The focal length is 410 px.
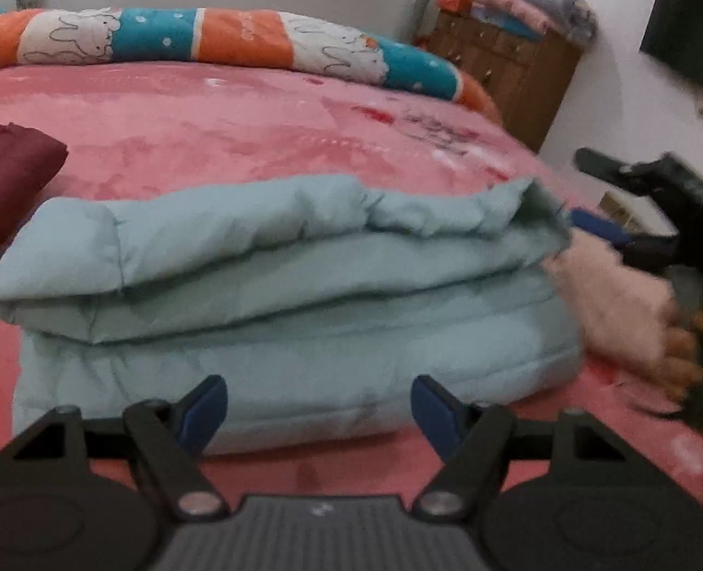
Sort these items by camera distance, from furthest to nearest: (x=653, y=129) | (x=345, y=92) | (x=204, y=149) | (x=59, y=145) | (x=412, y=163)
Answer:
(x=653, y=129), (x=345, y=92), (x=412, y=163), (x=204, y=149), (x=59, y=145)

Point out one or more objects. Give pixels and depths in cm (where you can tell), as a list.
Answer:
- long bolster [170,37]: 74.8 cm
- pink bedspread [225,133]: 51.5 cm
- light blue padded garment [280,298]

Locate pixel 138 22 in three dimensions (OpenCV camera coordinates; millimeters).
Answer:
(-479, -613, 710)

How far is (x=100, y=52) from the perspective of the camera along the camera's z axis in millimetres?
691

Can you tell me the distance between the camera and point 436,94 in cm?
104.0

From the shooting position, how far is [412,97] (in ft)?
3.20

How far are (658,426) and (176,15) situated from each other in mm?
1161

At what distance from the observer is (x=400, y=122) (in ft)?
2.44

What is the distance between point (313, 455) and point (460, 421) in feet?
0.47

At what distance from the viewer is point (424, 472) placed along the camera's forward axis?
23.5 cm

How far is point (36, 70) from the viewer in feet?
1.97

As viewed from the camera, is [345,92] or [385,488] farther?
[345,92]

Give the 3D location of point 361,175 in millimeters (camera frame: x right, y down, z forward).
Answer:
(14, -142, 523)

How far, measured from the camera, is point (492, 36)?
157.4 centimetres

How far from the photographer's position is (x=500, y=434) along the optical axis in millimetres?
83

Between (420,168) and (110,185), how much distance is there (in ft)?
1.41

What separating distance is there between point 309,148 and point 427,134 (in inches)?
11.19

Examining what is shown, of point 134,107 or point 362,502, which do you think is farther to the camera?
point 134,107
